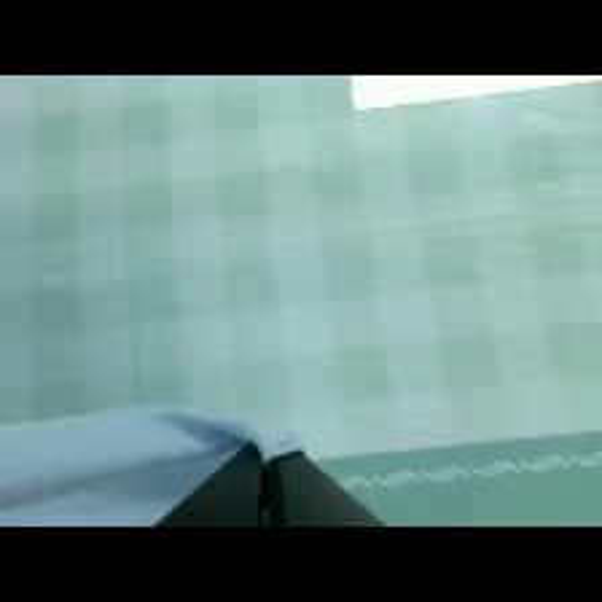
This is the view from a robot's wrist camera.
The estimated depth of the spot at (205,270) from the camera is 20.9 in.
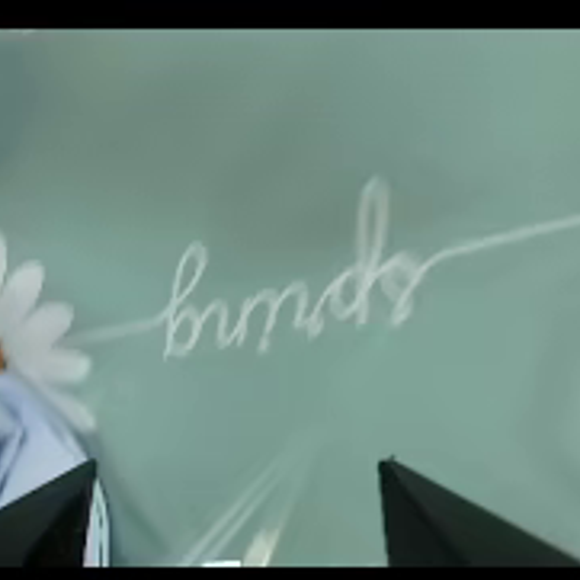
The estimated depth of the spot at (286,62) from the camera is 9.7 in.
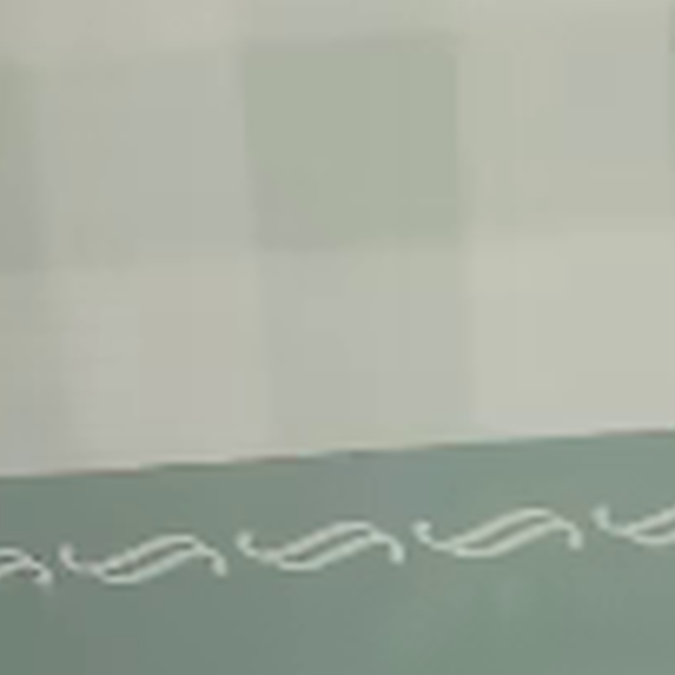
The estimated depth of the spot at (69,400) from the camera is 12.5 in.
